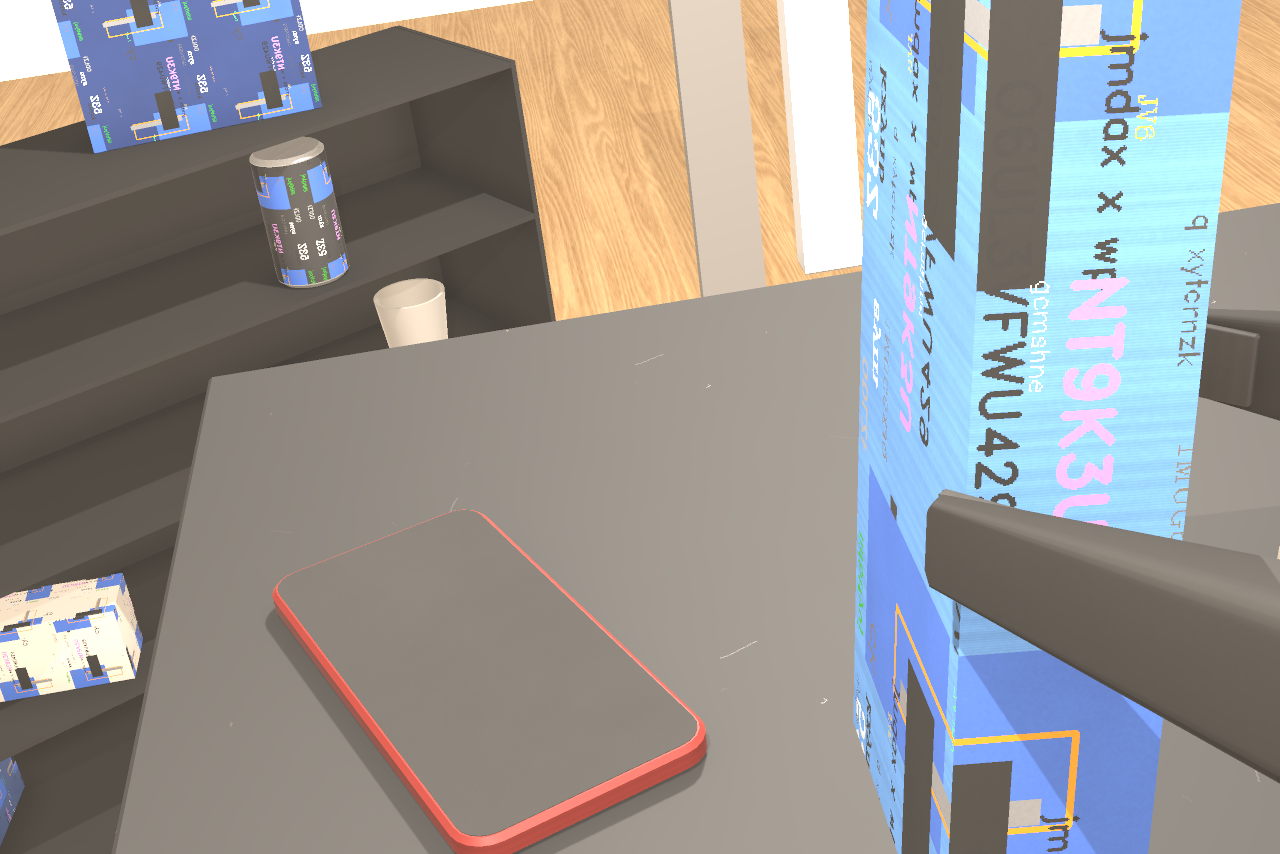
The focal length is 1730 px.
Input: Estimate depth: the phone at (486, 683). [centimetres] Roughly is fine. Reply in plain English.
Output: Approximately 49 cm.
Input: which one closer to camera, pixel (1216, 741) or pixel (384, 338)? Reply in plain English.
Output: Pixel (1216, 741) is the nearer one.
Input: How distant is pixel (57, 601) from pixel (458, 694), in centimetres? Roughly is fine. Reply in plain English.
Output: Estimated: 117 cm.
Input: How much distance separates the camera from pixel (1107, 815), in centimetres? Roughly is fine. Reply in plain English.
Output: It's about 29 cm away.
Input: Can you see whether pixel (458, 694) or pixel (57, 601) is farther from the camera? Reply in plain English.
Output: I'd go with pixel (57, 601).
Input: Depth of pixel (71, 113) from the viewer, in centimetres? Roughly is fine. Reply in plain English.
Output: Pixel (71, 113) sits about 427 cm away.
